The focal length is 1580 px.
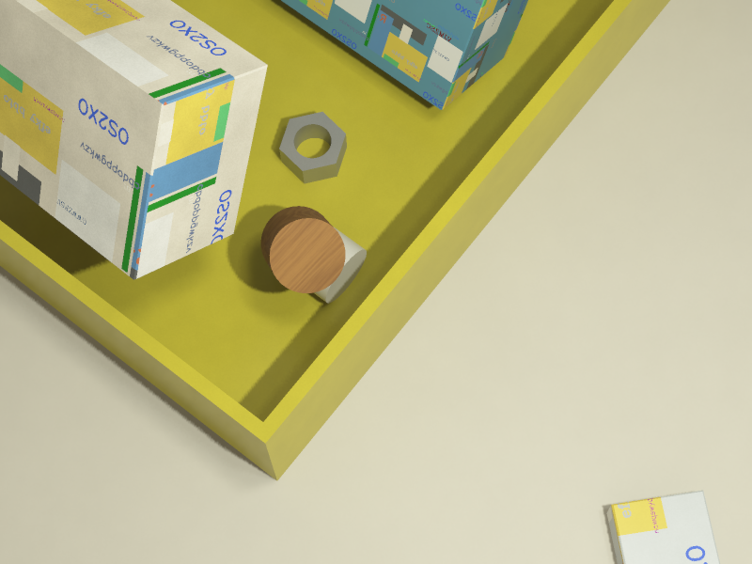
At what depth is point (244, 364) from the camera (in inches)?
32.67

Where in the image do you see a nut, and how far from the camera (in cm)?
[308,131], 86.7 cm

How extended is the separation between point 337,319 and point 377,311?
0.073 m

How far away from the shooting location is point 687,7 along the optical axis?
904 millimetres

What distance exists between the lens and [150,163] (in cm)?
68.8

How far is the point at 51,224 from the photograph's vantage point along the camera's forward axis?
0.860 meters

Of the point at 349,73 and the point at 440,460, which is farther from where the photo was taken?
the point at 349,73

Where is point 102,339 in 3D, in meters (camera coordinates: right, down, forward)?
(-0.142, 0.030, 0.821)

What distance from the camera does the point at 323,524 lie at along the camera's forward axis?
0.802 metres

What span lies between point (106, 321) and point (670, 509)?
11.46 inches

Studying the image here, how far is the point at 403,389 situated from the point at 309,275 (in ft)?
0.296

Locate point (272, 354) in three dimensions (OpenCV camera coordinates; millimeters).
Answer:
(-55, 38, 831)

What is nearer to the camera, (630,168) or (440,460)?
(440,460)

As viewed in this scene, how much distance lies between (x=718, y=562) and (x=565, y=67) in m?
0.259

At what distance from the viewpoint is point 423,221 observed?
33.73 inches

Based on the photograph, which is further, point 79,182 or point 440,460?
point 440,460

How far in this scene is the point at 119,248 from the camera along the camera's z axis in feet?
2.379

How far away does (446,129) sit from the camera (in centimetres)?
87.6
